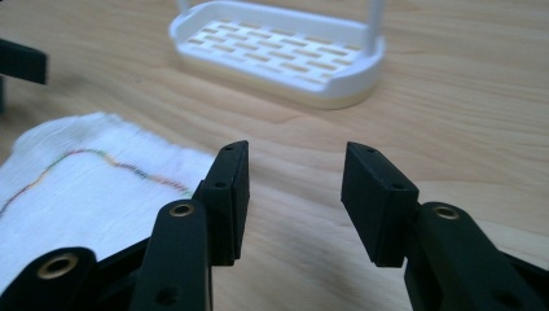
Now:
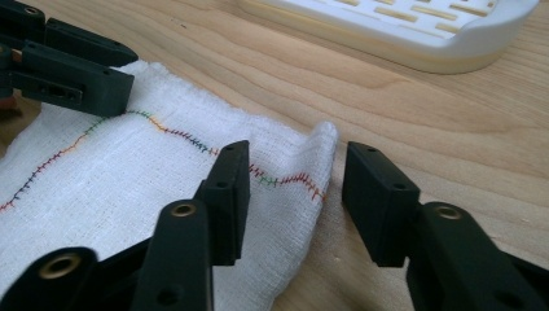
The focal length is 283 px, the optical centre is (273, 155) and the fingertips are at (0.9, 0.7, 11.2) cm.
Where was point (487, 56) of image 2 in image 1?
[357, 95]
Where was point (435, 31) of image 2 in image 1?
[319, 79]
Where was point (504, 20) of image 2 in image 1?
[360, 70]
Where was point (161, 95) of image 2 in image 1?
[114, 137]
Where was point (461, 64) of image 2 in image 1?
[339, 102]
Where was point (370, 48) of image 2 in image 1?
[277, 93]
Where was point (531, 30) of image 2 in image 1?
[393, 74]
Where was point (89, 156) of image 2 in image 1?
[52, 188]
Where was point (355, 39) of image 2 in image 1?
[265, 87]
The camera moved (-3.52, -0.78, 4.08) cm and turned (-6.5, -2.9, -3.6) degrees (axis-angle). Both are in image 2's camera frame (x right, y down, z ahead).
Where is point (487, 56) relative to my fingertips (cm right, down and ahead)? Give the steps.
Match in image 1: (357, 95)
Lens distortion: small
Corrected for the turn = (357, 95) rotated by (6.5, 2.9, 3.6) degrees = (381, 65)
Disparity in x = 381 − 487 = -106 px
Pixels from centre = 381 − 273 = 108 px
Depth = (focal length × move right − pixels from centre × move ahead) ÷ disparity = (283 × (-3.52) − 108 × 4.08) ÷ (-106) = (-996.16 − 440.64) ÷ (-106) = -1436.8 ÷ (-106) = 13.6 cm
Right of the camera = (x − centre x) × depth ÷ focal length = (487 − 273) × 13.6 ÷ 283 = 10.3 cm
Down from the camera = (y − centre y) × depth ÷ focal length = (56 − 155) × 13.6 ÷ 283 = -4.8 cm
From the fingertips = (right, down, depth) − fingertips = (10.3, -4.8, 13.6) − (0.9, 0.7, 11.2) = (9.4, -5.5, 2.4) cm
Between the fingers? no
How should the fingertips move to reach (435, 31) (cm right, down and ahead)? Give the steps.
Match in image 1: (319, 79)
Lens distortion: small
Corrected for the turn = (319, 79) rotated by (6.5, 2.9, 3.6) degrees = (342, 46)
Disparity in x = 342 − 435 = -93 px
Pixels from centre = 342 − 273 = 69 px
Depth = (focal length × move right − pixels from centre × move ahead) ÷ disparity = (283 × (-3.52) − 69 × 4.08) ÷ (-93) = (-996.16 − 281.52) ÷ (-93) = -1277.68 ÷ (-93) = 13.7 cm
Right of the camera = (x − centre x) × depth ÷ focal length = (435 − 273) × 13.7 ÷ 283 = 7.8 cm
Down from the camera = (y − centre y) × depth ÷ focal length = (31 − 155) × 13.7 ÷ 283 = -6.0 cm
From the fingertips = (right, down, depth) − fingertips = (7.8, -6.0, 13.7) − (0.9, 0.7, 11.2) = (6.9, -6.7, 2.5) cm
Between the fingers? no
